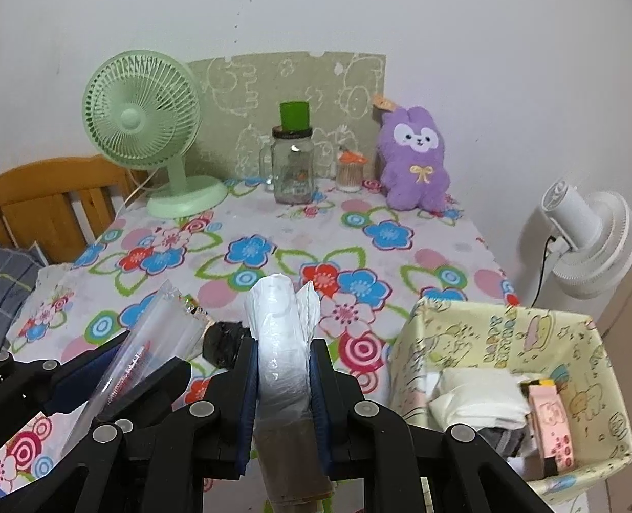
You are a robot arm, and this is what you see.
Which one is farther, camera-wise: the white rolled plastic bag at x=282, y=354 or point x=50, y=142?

point x=50, y=142

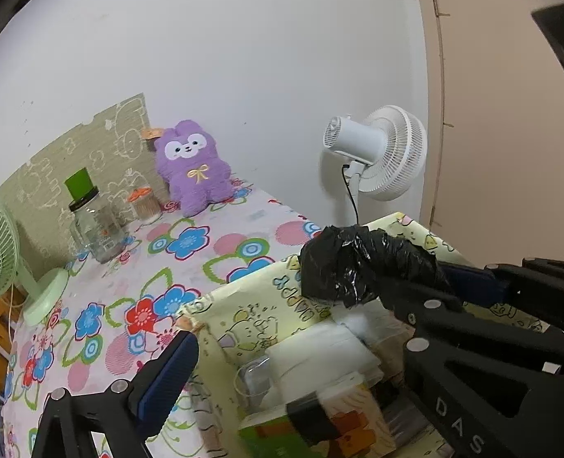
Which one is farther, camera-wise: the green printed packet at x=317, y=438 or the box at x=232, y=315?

the box

